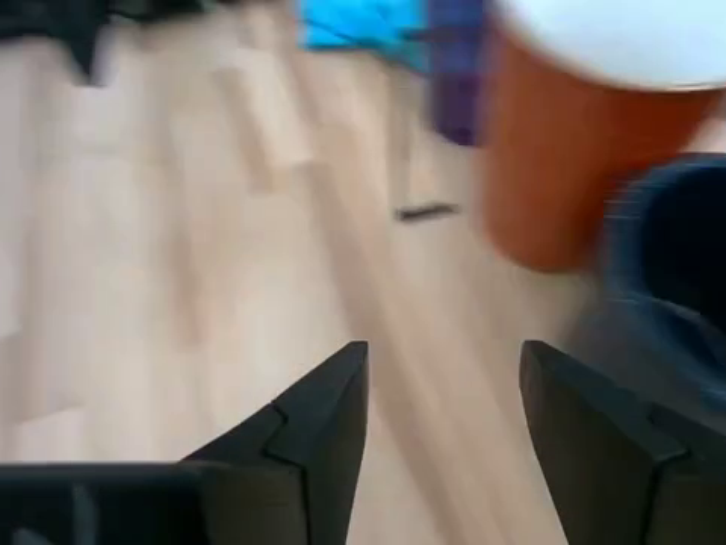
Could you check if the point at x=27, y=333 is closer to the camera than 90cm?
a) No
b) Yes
b) Yes
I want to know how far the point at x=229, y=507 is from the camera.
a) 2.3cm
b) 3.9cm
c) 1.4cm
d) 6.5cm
b) 3.9cm
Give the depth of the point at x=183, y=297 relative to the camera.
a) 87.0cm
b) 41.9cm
b) 41.9cm
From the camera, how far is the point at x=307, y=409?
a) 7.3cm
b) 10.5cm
a) 7.3cm
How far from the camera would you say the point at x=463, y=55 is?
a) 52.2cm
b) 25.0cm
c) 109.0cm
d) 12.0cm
b) 25.0cm
